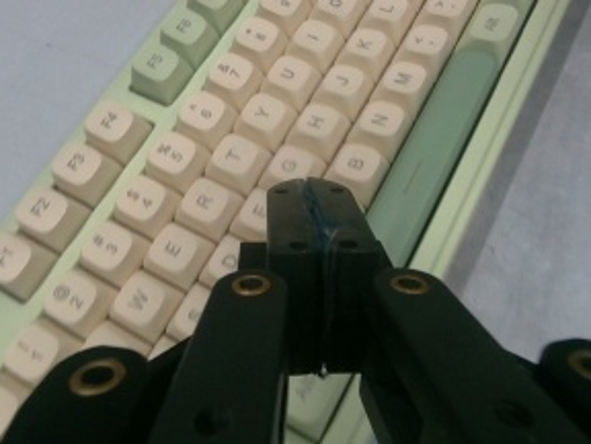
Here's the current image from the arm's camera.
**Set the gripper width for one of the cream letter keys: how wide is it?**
Around 1.7 cm.

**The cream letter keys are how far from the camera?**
Around 14.6 cm.

